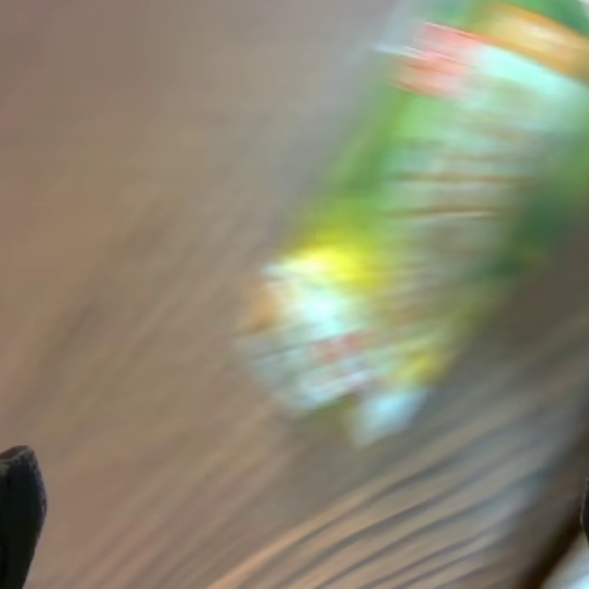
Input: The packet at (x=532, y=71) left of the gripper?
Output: No
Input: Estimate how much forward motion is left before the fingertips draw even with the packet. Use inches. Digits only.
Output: 4.3
